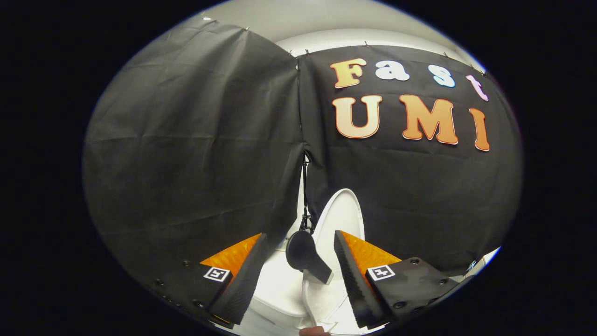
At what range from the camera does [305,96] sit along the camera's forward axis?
1.005m

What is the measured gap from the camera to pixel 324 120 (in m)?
1.066

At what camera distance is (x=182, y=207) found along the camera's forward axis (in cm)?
52.3

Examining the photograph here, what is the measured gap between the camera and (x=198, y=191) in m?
0.597

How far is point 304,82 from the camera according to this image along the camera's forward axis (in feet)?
3.184

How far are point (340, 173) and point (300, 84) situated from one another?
0.839 m

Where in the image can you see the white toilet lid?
[340, 219]

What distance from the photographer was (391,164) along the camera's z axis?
81.7 cm

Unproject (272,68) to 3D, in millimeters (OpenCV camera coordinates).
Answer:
(-200, -778, 753)

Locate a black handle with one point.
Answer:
(305, 259)

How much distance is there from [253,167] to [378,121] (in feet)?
2.743

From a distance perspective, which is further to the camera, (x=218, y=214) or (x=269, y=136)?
(x=269, y=136)

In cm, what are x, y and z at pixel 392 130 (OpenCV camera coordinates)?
(54.9, -28.0, 77.2)

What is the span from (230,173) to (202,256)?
629 mm

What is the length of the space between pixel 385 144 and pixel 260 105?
80.2 centimetres

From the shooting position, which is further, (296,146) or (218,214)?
(296,146)

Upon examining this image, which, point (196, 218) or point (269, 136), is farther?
point (269, 136)

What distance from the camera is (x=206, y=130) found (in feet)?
1.882

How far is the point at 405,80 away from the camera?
0.614m
